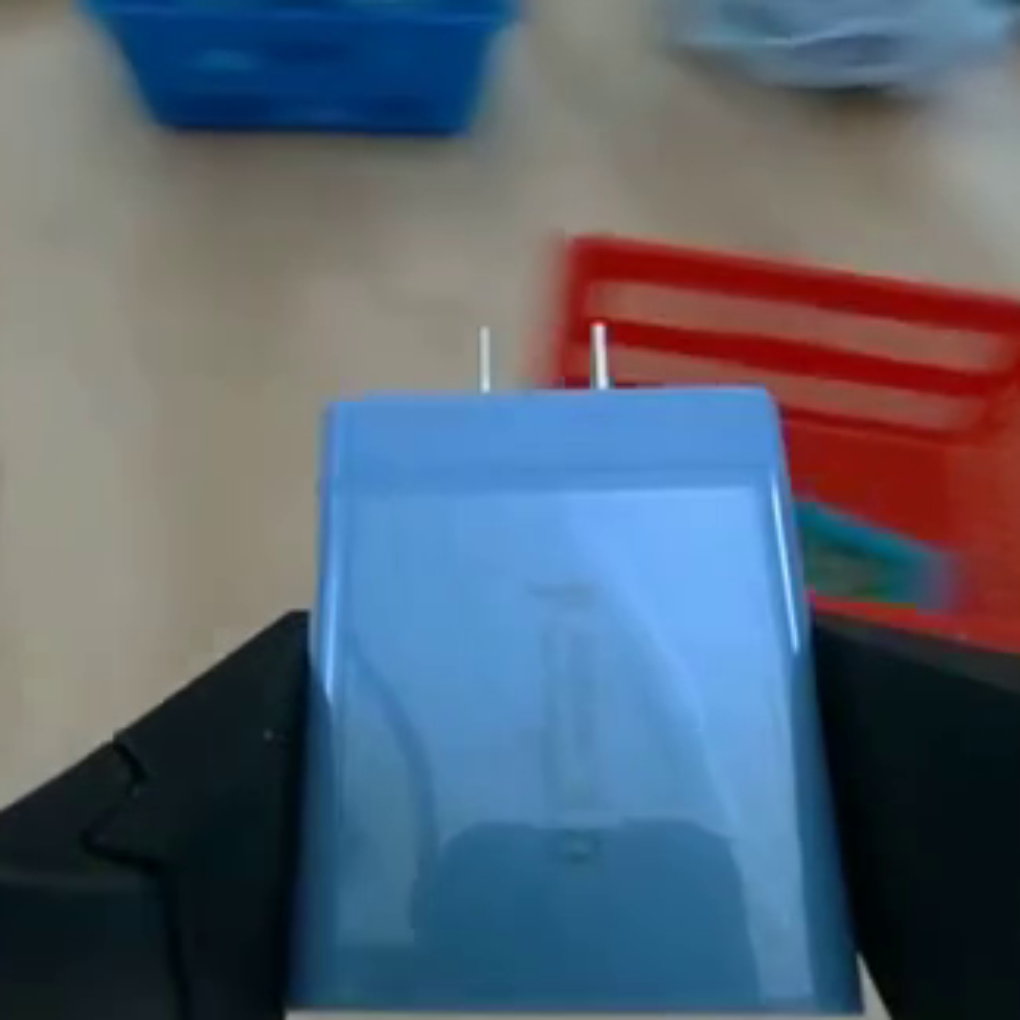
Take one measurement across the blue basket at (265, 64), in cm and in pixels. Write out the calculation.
Real size ≈ 13.9 cm
Edge pixels: (108, 29), (500, 29)
Size in the image = 500 − 108 = 392 px
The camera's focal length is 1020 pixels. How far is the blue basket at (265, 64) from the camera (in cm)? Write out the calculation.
Distance = focal length × real size ÷ size in the image = 1020 × 13.9 ÷ 392 = 36.2 cm
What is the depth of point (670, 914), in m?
0.082
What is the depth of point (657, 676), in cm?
8.9
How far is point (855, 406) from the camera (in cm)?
32.6
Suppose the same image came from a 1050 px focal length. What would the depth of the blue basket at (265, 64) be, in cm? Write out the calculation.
Distance = focal length × real size ÷ size in the image = 1050 × 13.9 ÷ 392 = 37.2 cm
